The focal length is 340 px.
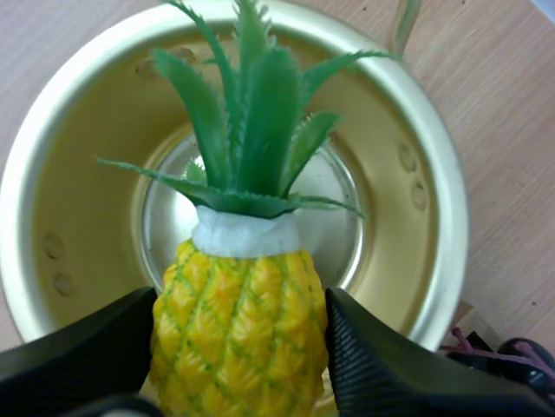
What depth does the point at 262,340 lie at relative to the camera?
84mm

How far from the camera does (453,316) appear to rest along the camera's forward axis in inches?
4.34

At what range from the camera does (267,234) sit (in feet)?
0.304

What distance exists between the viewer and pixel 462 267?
0.359 ft

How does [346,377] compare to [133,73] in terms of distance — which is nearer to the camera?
[346,377]

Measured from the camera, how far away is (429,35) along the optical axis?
18.8 centimetres

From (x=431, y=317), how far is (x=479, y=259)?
0.314 feet

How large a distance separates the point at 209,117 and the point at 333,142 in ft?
0.330

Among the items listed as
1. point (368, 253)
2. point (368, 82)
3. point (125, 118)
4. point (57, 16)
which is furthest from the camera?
point (57, 16)

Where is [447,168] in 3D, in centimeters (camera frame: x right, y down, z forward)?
(5.5, -1.4, 11.0)

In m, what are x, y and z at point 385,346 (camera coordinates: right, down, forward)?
(0.024, 0.030, 0.076)

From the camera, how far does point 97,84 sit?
0.399 ft

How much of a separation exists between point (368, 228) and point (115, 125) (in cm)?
12.7

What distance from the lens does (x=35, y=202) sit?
0.398 ft

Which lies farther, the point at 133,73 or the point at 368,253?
the point at 368,253

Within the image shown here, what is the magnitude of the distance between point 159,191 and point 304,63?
10.1 cm

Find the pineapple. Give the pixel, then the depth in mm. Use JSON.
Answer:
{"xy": [236, 347], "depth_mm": 83}

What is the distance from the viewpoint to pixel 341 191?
0.178 metres
